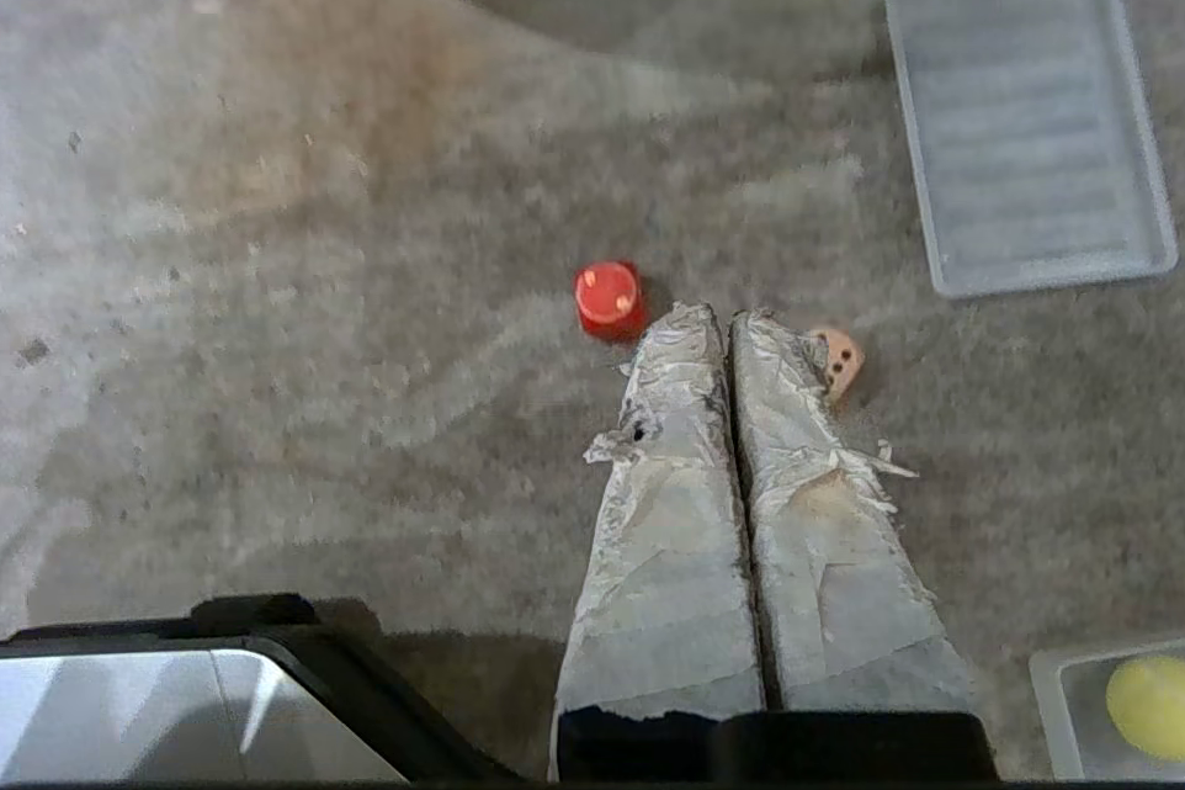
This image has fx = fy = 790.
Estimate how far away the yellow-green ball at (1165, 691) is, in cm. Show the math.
True size: about 6.7 cm
Edge pixels: (1165, 655), (1165, 759)
Size in the image = 759 - 655 = 104 px
Distance from the camera = focal length * true size / size in the image = 790 * 6.7 / 104 = 50.9 cm
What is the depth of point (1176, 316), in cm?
61.1
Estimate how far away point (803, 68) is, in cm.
67.0
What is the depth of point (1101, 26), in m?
0.650
